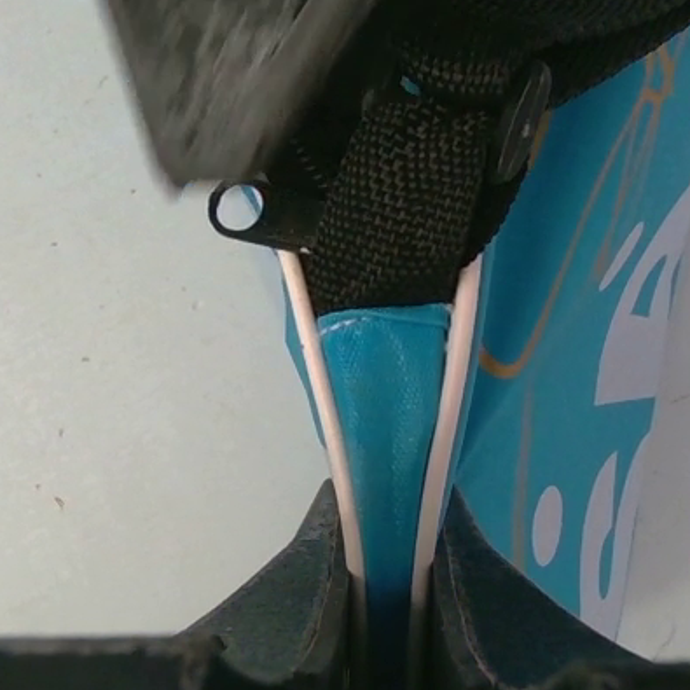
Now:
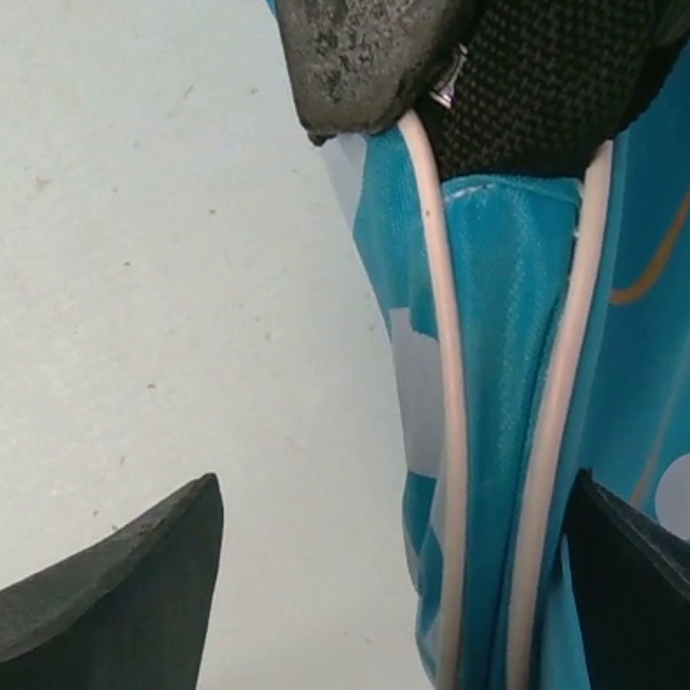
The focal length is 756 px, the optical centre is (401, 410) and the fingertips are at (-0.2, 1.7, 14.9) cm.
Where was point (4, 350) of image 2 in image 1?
out of view
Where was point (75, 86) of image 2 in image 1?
out of view
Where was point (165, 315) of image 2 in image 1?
[94, 290]
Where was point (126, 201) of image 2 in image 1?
[50, 185]
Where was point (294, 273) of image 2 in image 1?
[215, 244]
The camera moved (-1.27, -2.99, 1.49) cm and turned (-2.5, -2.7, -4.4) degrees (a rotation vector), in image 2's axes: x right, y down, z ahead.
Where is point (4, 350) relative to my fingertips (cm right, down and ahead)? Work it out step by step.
In image 1: out of view, so can't triangulate
Estimated depth ≈ 25.0 cm
Right of the camera ≈ -13.3 cm
Down from the camera ≈ -2.0 cm
From the fingertips = (right, down, depth) - fingertips = (-13.3, -2.0, 25.0) - (-0.2, 1.7, 14.9) = (-13.1, -3.7, 10.1) cm
Between the fingers? no
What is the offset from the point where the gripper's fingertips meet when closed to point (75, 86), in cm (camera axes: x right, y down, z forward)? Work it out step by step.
In image 1: out of view, so can't triangulate
Estimated depth ≈ 24.4 cm
Right of the camera ≈ -10.6 cm
Down from the camera ≈ -10.6 cm
From the fingertips = (right, down, depth) - fingertips = (-10.6, -10.6, 24.4) - (-0.2, 1.7, 14.9) = (-10.4, -12.3, 9.5) cm
Between the fingers? no
